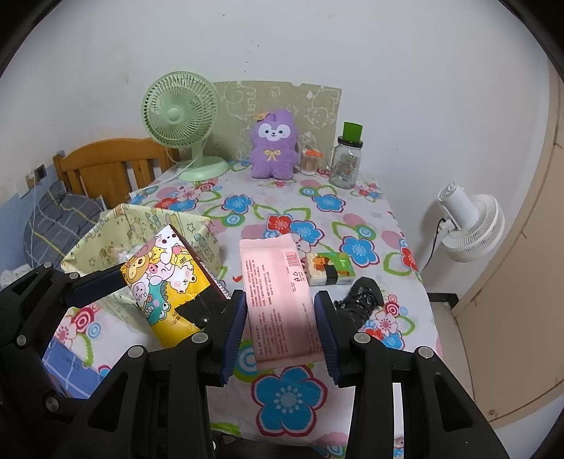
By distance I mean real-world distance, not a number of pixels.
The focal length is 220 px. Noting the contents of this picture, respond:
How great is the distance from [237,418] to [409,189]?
0.84m

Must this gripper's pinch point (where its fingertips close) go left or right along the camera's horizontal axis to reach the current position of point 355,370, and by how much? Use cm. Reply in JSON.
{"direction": "right", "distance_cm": 2.6}

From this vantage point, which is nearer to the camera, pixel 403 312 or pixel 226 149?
pixel 403 312

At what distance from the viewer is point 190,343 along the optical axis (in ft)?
0.24

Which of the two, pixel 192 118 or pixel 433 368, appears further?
pixel 192 118

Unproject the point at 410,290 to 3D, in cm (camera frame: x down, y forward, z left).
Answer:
(8.4, 32.3, -22.5)

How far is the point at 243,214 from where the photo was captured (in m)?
0.46

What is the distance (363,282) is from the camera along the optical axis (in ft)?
0.93

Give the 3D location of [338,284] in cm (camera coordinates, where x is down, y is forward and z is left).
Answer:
(6.7, 32.9, -9.1)

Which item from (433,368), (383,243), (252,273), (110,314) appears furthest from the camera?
(383,243)

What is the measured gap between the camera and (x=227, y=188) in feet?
1.81

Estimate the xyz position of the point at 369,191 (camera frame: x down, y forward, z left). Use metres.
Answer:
(-0.151, 0.597, -0.264)

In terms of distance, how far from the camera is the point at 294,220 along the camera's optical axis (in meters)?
0.45

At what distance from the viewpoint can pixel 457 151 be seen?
554mm

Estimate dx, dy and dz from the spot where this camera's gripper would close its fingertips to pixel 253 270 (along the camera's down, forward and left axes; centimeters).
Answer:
(-1.9, 0.4, 1.7)

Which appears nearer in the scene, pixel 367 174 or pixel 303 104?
pixel 303 104

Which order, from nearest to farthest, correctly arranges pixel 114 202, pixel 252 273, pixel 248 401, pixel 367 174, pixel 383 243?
1. pixel 252 273
2. pixel 248 401
3. pixel 383 243
4. pixel 367 174
5. pixel 114 202

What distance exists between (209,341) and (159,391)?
35 millimetres

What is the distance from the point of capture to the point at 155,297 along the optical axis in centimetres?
10.7

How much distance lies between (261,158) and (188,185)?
0.721ft

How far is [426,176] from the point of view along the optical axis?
648mm

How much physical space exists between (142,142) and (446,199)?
109.7 cm

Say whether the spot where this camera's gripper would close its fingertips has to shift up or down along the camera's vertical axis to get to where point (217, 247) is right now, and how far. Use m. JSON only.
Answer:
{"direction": "up", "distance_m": 0.028}

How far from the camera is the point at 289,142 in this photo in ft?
1.88

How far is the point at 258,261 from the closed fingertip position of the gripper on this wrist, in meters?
0.03

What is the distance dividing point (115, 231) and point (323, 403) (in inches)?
15.71

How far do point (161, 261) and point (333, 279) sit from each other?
25.3cm
